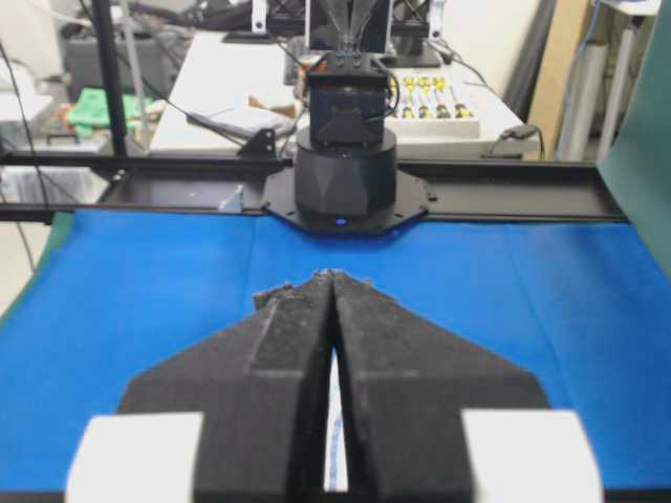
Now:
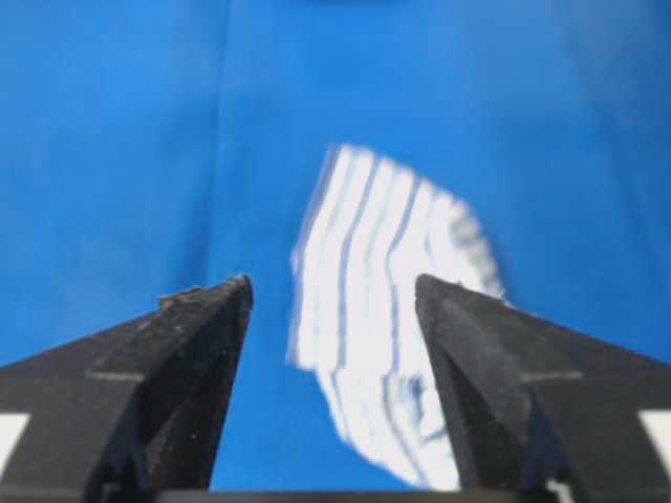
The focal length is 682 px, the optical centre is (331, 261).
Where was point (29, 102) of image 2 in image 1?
[96, 305]
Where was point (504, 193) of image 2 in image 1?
hidden
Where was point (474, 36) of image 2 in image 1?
[448, 270]
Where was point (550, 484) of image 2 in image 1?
on the gripper
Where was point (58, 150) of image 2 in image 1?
[115, 339]
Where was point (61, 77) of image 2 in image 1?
[122, 288]
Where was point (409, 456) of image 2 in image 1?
out of view
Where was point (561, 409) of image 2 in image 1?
on the gripper
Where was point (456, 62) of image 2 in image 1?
[434, 287]
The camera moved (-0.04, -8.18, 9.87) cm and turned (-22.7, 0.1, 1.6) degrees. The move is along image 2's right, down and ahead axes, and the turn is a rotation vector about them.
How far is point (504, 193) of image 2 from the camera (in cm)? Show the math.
Match in image 1: hidden, so can't triangulate
Depth by eye ≈ 44.9 cm
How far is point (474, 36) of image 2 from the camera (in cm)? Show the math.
Match in image 1: (448, 270)
Lens distortion: small
Corrected for the turn = (448, 270) rotated by (22.7, -0.1, -1.6) degrees = (452, -17)
Parallax in y = -17 - 36 = -53 px
Pixels from centre = -17 - 261 = -278 px
Depth = (focal length * move down - pixels from centre * move ahead) / parallax = (682 * (-8.18) - (-278) * 9.87) / (-53) = (-5578.76 - (-2743.86)) / (-53) = -2834.9 / (-53) = 53.5 cm
